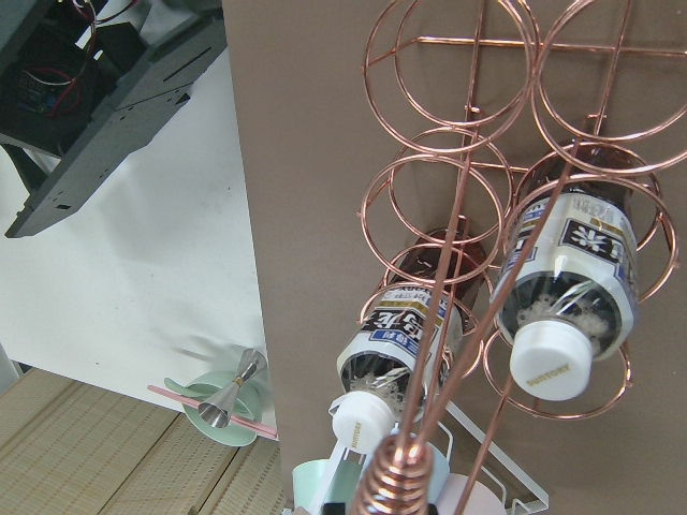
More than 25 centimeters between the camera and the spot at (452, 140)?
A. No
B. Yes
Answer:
B
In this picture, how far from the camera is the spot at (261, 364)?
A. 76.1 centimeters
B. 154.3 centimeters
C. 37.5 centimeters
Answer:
A
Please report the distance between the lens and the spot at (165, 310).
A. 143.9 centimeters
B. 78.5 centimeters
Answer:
B
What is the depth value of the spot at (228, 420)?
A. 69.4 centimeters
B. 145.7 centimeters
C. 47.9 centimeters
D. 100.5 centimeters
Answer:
A
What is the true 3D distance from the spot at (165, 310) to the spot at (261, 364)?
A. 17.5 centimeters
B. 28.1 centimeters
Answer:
A
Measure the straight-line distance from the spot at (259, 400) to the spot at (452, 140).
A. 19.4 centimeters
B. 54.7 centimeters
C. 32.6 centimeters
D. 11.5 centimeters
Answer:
B
